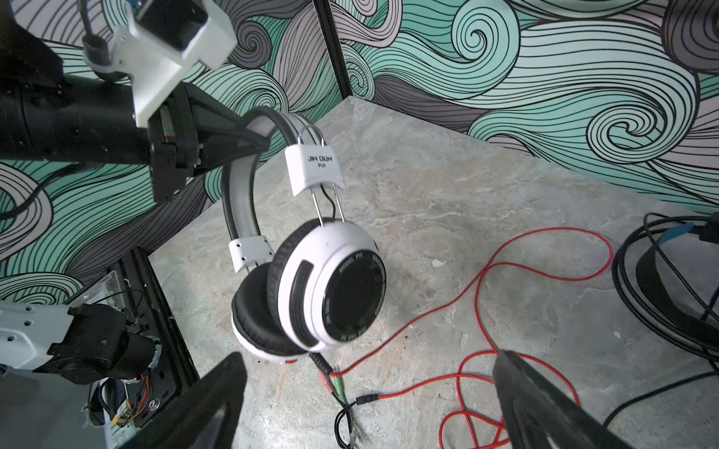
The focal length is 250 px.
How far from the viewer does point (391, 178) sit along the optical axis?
589 millimetres

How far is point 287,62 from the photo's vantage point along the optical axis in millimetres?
709

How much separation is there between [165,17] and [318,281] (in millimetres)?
177

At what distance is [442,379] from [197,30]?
42.7 centimetres

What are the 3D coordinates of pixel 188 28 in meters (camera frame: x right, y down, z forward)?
(-0.113, -0.112, 0.157)

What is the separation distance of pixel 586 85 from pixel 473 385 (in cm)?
48.1

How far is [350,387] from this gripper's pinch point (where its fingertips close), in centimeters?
32.9

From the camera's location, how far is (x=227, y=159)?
0.843ft

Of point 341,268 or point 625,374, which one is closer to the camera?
point 341,268

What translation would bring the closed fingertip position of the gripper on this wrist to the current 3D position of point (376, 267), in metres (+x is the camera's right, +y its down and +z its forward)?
(0.007, -0.014, 0.116)

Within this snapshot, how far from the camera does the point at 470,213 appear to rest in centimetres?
49.1

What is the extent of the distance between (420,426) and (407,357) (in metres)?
0.078

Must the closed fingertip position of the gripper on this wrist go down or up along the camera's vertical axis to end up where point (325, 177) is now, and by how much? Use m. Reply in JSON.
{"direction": "up", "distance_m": 0.082}

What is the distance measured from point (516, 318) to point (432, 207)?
23.3cm

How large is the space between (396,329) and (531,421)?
34.9 centimetres

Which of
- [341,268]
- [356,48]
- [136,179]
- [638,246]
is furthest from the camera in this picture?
[356,48]

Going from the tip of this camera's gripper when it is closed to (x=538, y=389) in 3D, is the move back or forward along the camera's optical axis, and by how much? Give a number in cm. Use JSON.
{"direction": "back", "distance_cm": 2.7}

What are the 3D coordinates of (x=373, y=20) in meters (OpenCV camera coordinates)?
(0.010, -0.470, 0.632)

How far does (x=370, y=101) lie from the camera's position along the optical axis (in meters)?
0.837

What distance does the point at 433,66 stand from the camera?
595 millimetres

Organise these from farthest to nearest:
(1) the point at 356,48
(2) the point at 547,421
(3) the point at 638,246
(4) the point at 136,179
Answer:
1. (1) the point at 356,48
2. (4) the point at 136,179
3. (3) the point at 638,246
4. (2) the point at 547,421

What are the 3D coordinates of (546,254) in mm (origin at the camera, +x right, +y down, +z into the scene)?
(289, 52, 416)

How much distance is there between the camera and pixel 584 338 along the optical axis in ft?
1.126

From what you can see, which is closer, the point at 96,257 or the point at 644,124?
the point at 644,124

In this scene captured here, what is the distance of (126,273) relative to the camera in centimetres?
59.8

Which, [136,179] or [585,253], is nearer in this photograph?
[585,253]

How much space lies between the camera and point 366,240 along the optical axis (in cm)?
20.5
